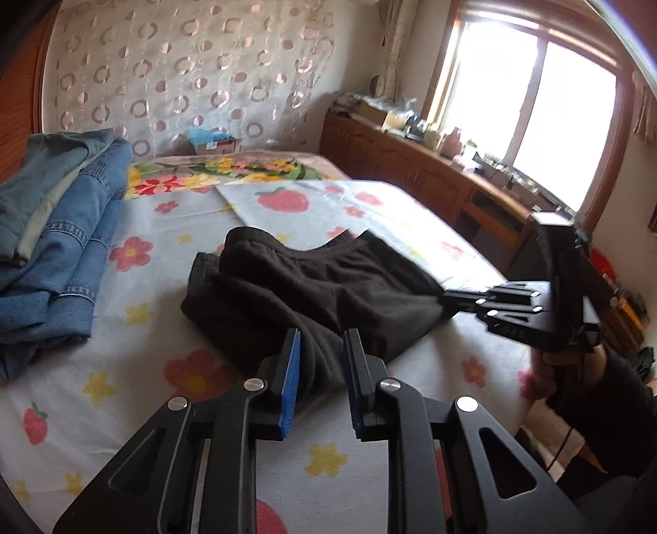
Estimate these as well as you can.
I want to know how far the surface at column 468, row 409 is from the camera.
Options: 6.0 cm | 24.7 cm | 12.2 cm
6.0 cm

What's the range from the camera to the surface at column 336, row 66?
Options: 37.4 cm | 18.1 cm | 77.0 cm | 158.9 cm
158.9 cm

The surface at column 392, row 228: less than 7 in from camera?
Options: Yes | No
No

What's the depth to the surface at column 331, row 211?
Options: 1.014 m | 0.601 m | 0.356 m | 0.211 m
0.356 m

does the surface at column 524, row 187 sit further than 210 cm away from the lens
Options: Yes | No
No

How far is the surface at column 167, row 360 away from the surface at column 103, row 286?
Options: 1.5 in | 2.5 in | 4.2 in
4.2 in

